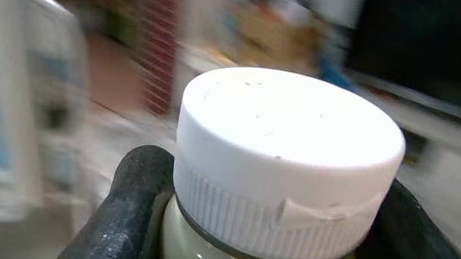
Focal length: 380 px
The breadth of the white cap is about 3.5cm.
